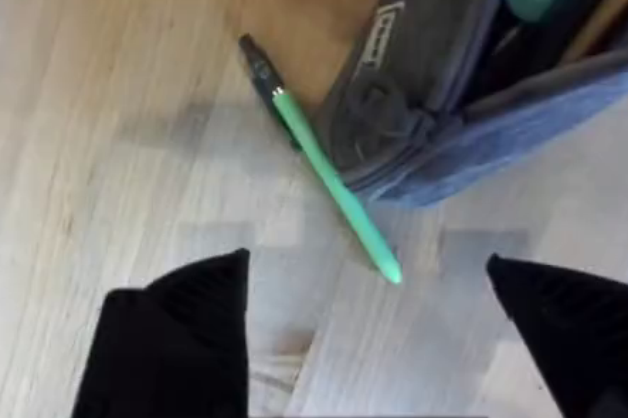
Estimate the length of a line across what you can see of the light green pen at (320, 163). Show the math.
True size ≈ 15.0 cm
Opposite edges: (240, 39), (396, 282)
Size in the image = √((396 − 240)² + (282 − 39)²) = 289 px
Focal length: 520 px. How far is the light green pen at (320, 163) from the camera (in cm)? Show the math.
Depth = focal length × true size / size in the image = 520 × 15.0 / 289 = 27.0 cm
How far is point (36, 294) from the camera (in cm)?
29.1
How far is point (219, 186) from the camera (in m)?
0.277
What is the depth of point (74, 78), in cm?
27.8
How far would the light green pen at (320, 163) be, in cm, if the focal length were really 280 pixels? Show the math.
Depth = focal length × true size / size in the image = 280 × 15.0 / 289 = 14.5 cm
